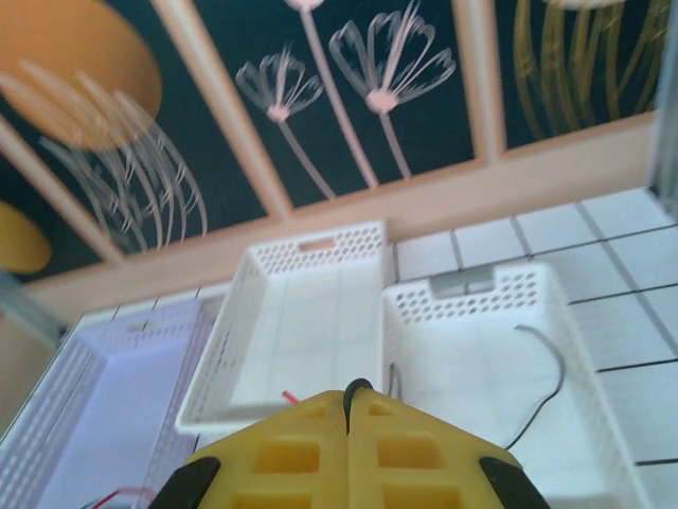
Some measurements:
distance from the white basket at (466, 292) to point (130, 196) is roughly 56.1 cm
Weighing the white basket at (466, 292) against point (66, 185) for camera distance, the nearer is the white basket at (466, 292).
Comparing how far point (130, 196) and point (655, 372) are from the camera, the nearer is point (655, 372).
In this photo, of point (170, 279) and point (235, 312), the one closer to the camera is point (235, 312).
The estimated depth of point (91, 163) from the camera is 66.2 cm.
Point (660, 150) lies at roughly 61.9 cm from the camera.
